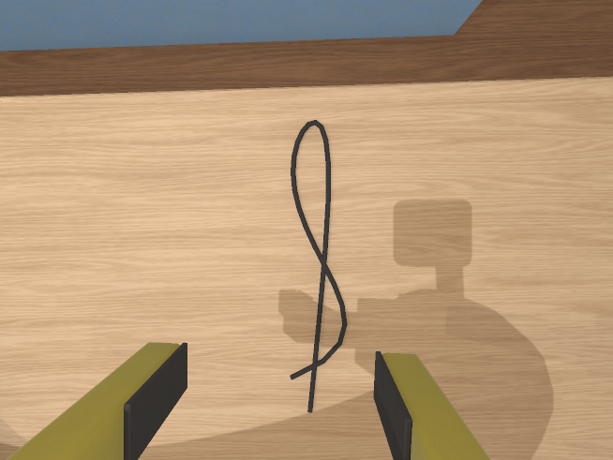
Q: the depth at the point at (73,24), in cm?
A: 81.7 cm or so.
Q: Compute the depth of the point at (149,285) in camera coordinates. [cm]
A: I'd estimate 29.6 cm.
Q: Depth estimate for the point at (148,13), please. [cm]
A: About 78.4 cm from the camera.
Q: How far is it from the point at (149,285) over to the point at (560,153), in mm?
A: Just about 362 mm.
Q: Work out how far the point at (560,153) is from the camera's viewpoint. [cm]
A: I'd say 29.3 cm.
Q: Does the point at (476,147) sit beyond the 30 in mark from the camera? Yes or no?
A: No
